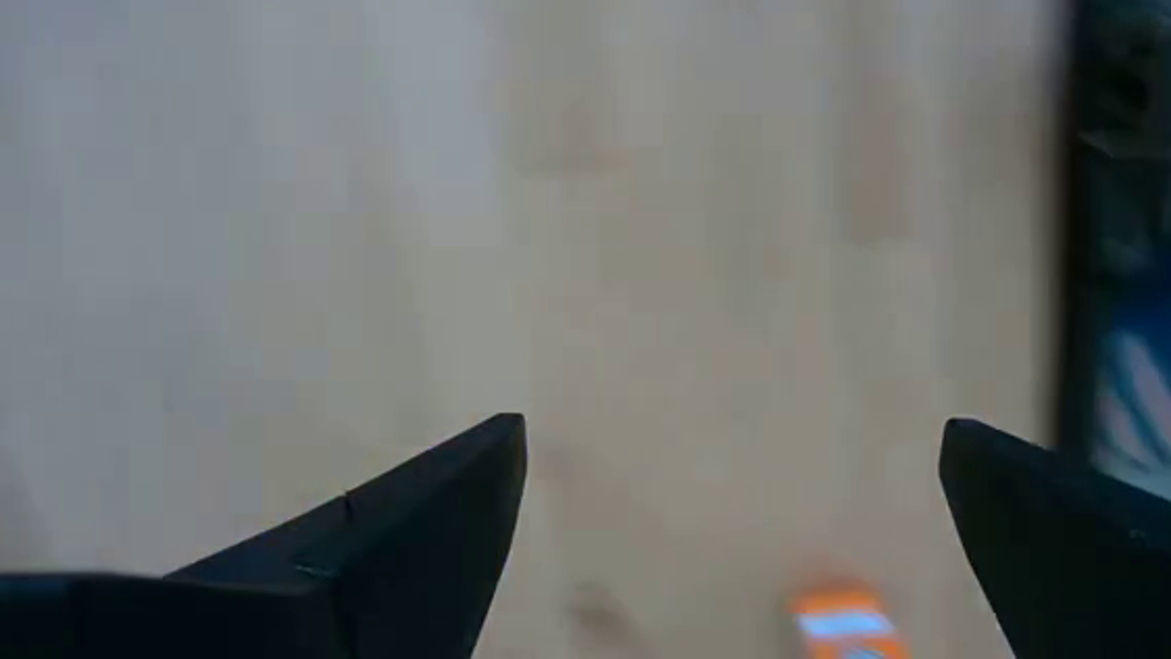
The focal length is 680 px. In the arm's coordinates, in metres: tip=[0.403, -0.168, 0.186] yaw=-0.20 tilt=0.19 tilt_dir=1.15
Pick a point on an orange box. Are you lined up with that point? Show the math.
Orange box: pixel (851, 645)
Where the gripper would land: (676, 302)
Offset right in the picture: about 0.074 m
Offset up in the picture: about -0.146 m
Picture right, in the arm's axes = (cos(yaw), sin(yaw)) = (cos(-0.20), sin(-0.20)) = (0.980, -0.199)
Picture up, in the arm's axes = (-sin(yaw), cos(yaw)) = (0.199, 0.980)
Move = offset right * picture right + offset up * picture up = 0.074 * (0.980, -0.199) + (-0.146) * (0.199, 0.980) = (0.043, -0.158) m
Target = tip + move = (0.403, -0.168) + (0.043, -0.158) = (0.446, -0.326) m
Distance to move = sqrt(0.043^2 + (-0.158)^2) = 0.164 m
Lined up (within 0.02 m)? 0.164 >= 0.02, so no
